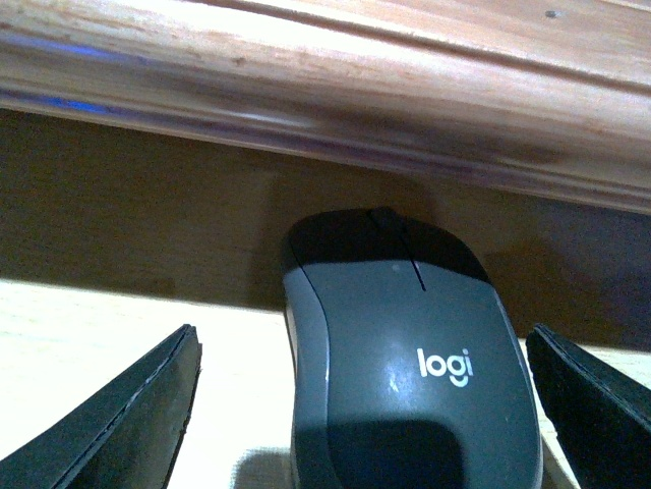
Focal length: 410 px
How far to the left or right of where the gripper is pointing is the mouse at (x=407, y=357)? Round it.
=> 0.01 meters right
